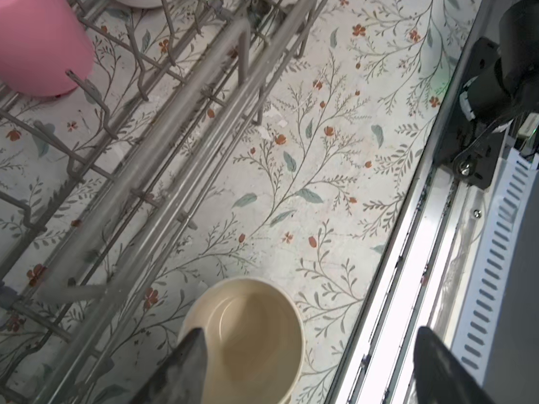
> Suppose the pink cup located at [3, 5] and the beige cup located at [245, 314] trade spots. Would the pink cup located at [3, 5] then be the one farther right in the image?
Yes
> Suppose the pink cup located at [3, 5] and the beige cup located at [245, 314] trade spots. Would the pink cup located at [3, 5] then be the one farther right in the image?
Yes
